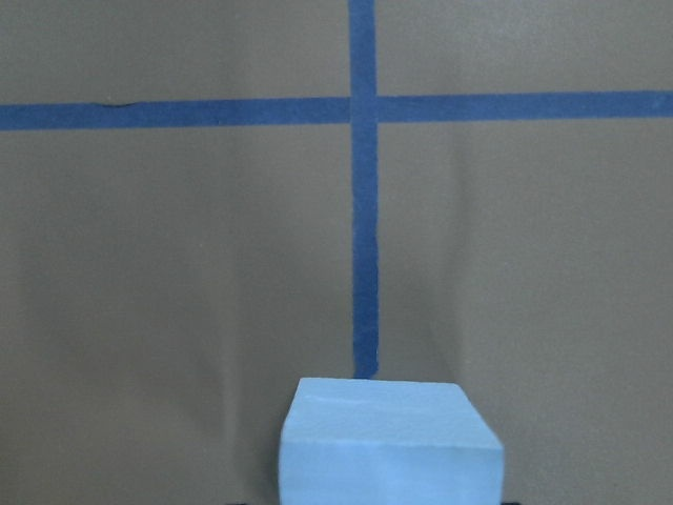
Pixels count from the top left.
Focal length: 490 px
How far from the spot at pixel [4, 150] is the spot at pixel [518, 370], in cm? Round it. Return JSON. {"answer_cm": 22}
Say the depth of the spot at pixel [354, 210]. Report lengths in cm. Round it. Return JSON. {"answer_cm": 19}
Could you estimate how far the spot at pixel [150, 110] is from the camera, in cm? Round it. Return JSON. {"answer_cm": 19}
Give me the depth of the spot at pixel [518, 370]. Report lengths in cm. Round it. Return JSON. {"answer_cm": 19}
